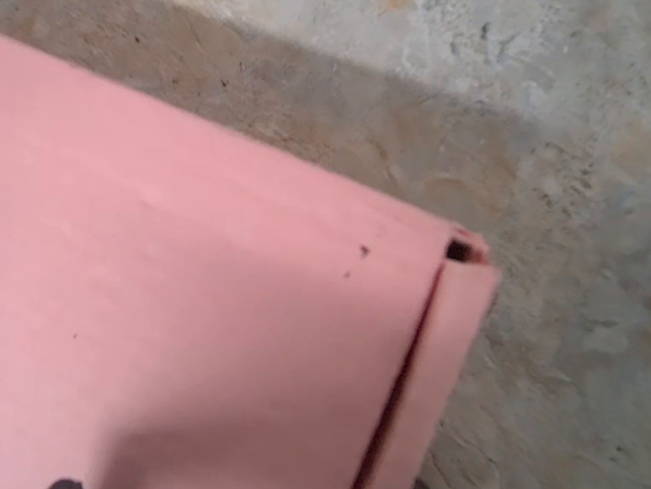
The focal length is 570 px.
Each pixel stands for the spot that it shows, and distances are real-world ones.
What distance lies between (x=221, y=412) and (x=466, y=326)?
0.041 meters

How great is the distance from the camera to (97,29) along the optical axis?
0.149m

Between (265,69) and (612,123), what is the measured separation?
0.260 feet

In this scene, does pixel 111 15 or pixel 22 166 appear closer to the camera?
pixel 22 166

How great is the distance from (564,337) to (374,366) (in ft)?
0.198

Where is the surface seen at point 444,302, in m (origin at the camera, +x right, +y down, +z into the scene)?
(0.017, 0.008, 0.092)

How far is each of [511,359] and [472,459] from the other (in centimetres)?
2.2

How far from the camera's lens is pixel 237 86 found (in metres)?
0.144

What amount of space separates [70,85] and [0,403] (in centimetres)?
5.9

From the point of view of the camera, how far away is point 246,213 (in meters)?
0.096

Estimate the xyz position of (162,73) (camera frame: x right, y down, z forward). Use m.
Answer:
(-0.045, -0.043, 0.146)

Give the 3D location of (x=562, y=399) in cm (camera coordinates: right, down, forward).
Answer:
(4.8, 3.0, 13.5)

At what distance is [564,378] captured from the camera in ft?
0.445

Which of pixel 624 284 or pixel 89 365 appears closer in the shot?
pixel 89 365

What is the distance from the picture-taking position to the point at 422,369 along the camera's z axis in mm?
92

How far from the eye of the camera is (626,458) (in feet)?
0.440

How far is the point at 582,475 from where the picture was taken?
0.442 feet

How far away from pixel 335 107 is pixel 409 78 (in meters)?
0.019

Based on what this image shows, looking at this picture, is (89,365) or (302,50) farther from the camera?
(302,50)

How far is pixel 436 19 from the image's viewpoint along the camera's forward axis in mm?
139

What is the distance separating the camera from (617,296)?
0.135m
